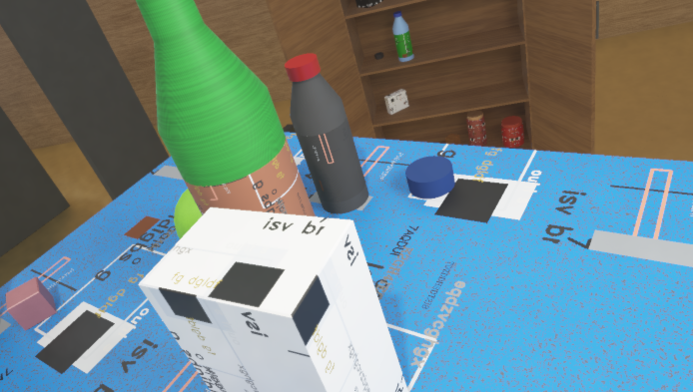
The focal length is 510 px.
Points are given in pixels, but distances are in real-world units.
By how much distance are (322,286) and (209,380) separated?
11.4 cm

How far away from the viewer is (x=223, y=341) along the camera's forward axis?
0.249 meters

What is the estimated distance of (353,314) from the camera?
25.4 cm

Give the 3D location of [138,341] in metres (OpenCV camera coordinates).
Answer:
(-0.183, 0.128, 0.447)

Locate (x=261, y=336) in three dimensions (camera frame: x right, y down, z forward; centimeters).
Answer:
(-3.8, 6.3, 22.8)

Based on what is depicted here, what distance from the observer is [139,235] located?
1.932 ft

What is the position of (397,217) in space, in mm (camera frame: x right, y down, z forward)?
(49, 21, 493)

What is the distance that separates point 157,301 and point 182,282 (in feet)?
0.076

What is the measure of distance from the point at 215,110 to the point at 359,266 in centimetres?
12.8

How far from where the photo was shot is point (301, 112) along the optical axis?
0.462 m

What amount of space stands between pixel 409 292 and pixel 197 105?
0.222m

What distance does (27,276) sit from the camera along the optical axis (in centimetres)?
58.0

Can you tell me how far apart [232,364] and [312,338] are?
0.214 ft

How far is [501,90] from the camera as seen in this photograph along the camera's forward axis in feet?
6.905

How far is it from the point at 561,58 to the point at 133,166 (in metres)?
1.537

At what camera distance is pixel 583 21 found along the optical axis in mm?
1569

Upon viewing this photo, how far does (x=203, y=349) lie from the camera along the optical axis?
266 mm

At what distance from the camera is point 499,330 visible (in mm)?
363
